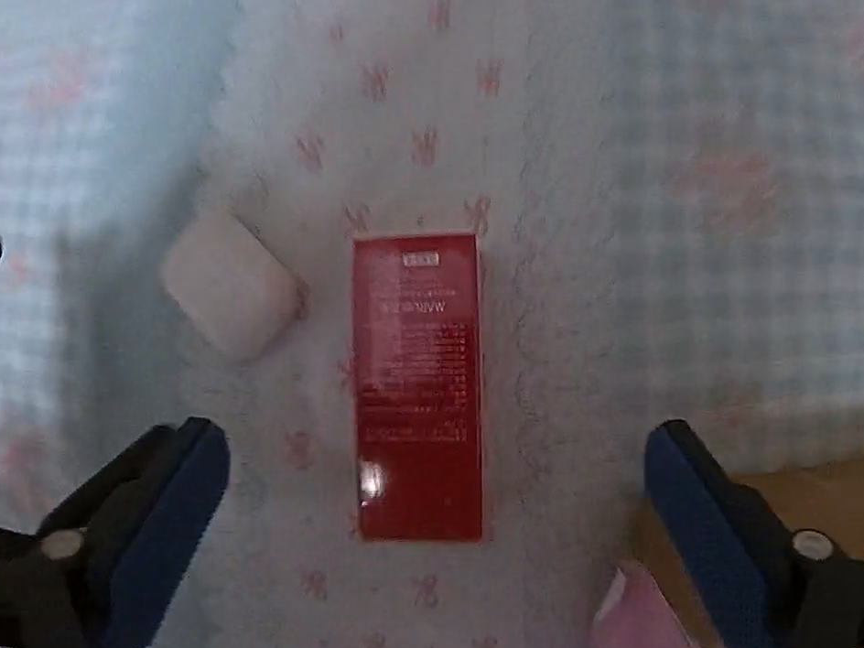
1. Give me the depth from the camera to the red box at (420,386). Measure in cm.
About 17.3 cm.
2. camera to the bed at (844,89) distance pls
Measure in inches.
About 7.8 in.
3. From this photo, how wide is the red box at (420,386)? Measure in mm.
About 41 mm.
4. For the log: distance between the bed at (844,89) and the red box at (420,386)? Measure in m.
About 0.232 m.
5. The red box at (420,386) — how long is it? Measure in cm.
About 10.0 cm.
